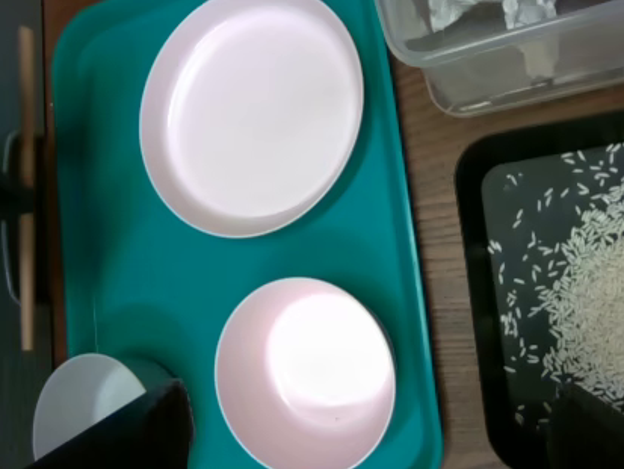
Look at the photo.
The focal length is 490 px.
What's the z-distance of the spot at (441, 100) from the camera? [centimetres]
Depth: 31.0cm.
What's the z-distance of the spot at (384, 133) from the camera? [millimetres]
332mm or so.
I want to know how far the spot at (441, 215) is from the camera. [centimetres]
About 31.2cm.
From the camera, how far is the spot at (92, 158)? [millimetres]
450mm, roughly.
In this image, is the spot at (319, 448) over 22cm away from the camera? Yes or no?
Yes.
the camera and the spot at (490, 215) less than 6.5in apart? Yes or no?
No.
